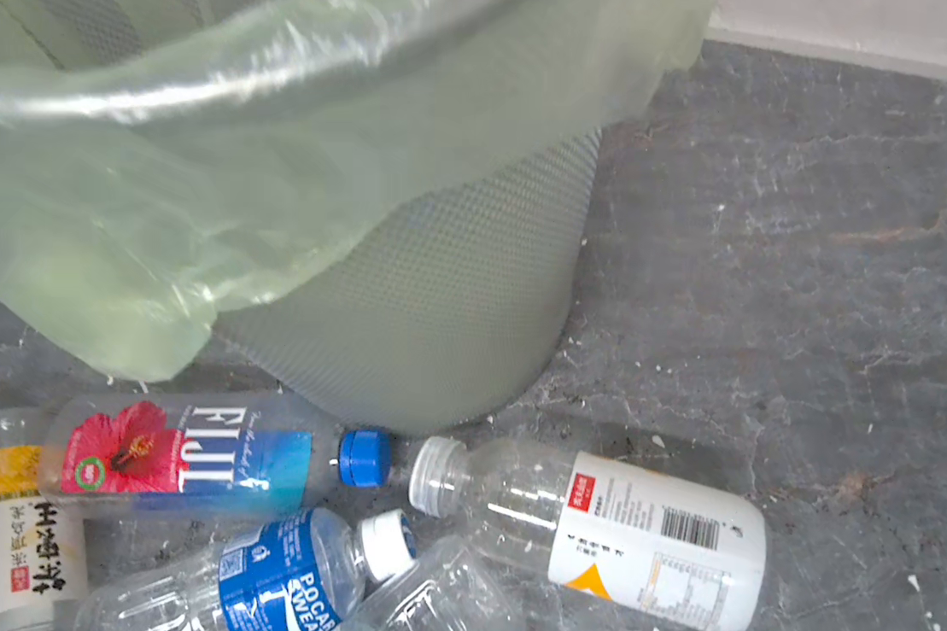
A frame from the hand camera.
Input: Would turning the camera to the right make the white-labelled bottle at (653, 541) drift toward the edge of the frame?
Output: no
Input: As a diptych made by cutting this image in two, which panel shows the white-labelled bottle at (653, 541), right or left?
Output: right
